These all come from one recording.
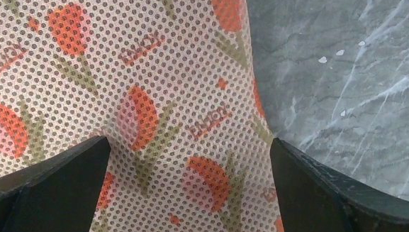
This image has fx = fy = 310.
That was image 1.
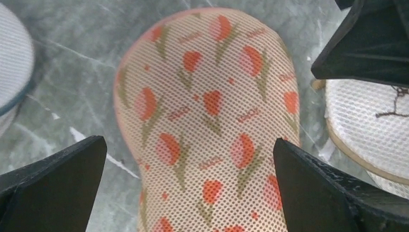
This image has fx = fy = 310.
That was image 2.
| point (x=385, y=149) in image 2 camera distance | 27.7 cm. |
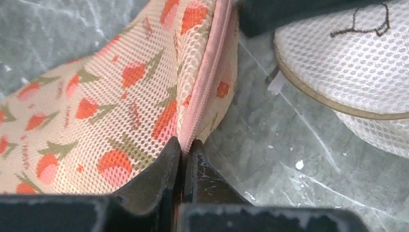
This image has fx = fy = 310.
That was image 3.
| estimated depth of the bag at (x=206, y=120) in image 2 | 29.0 cm. |
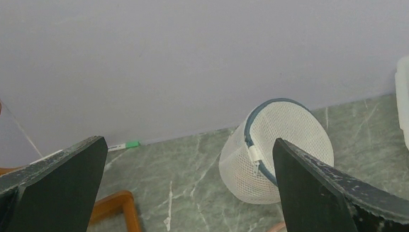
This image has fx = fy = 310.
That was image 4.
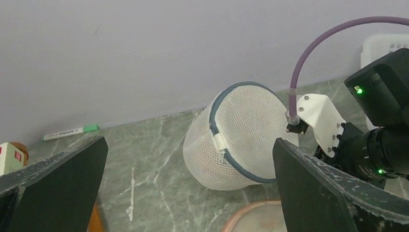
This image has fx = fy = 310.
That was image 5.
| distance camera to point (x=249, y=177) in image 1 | 15.0 cm. |
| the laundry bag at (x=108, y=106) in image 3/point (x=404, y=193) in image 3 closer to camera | The laundry bag at (x=108, y=106) in image 3. |
